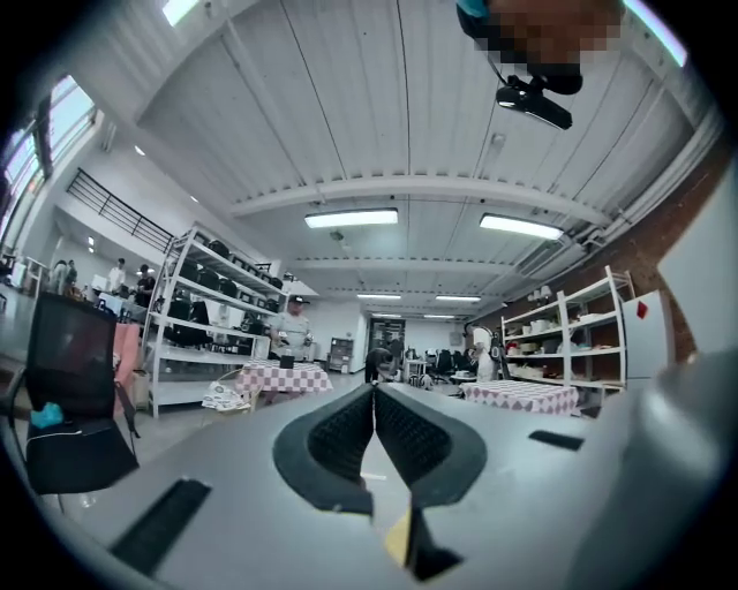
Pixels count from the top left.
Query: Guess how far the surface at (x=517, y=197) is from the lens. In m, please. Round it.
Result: Its depth is about 1.47 metres.
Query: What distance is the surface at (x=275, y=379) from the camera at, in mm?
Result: The surface at (x=275, y=379) sits about 1446 millimetres away.
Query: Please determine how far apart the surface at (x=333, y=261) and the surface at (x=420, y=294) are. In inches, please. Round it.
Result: My estimate is 106 inches.
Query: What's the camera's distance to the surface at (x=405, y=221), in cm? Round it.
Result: 247 centimetres from the camera.
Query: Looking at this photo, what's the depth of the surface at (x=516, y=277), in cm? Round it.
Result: Its depth is about 344 centimetres.
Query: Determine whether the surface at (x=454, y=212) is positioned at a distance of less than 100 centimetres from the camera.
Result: no
